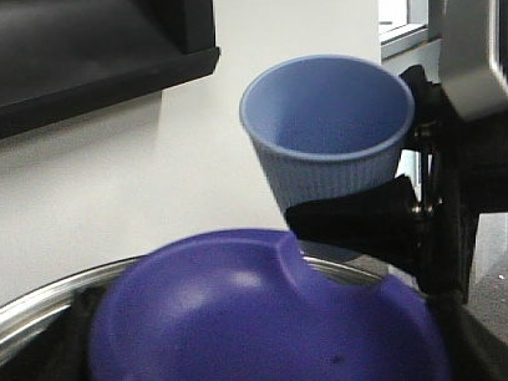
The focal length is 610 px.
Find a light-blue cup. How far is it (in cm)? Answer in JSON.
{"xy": [326, 117], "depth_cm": 36.8}
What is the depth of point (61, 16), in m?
0.450
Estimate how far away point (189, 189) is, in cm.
61.9
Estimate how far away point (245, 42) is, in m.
0.647
